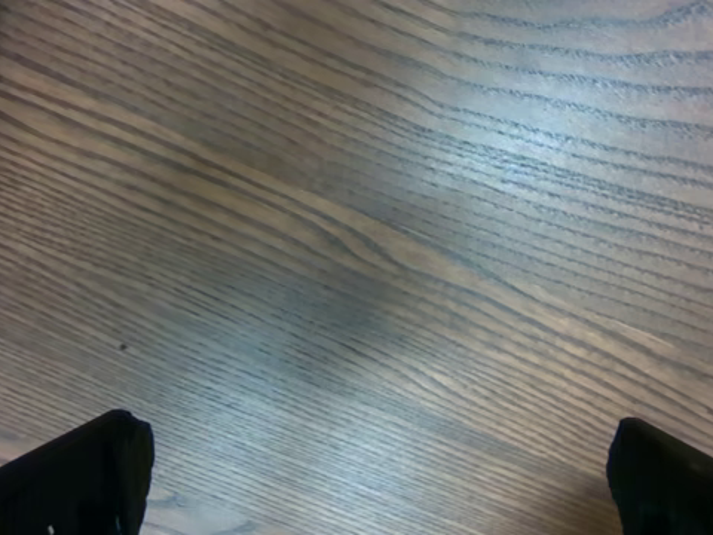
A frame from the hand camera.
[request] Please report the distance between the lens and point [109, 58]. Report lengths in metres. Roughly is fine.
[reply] 0.18 m.
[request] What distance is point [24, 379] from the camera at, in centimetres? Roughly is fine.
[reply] 22 cm.
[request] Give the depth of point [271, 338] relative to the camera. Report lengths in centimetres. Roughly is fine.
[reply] 21 cm.
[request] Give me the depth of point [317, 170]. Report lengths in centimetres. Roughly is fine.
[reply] 19 cm.
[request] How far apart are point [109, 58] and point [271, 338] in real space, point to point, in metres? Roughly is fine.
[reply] 0.13 m.
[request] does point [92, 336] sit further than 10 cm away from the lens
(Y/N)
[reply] Y.
